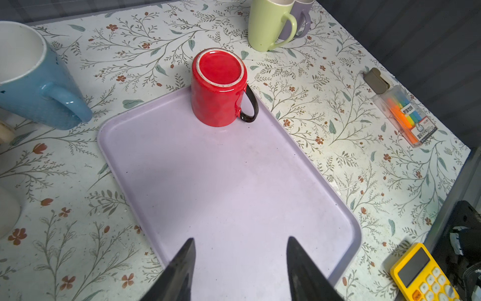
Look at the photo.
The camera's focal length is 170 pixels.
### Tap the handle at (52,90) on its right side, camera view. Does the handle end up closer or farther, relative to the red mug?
farther

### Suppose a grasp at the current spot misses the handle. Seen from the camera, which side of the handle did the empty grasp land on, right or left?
right

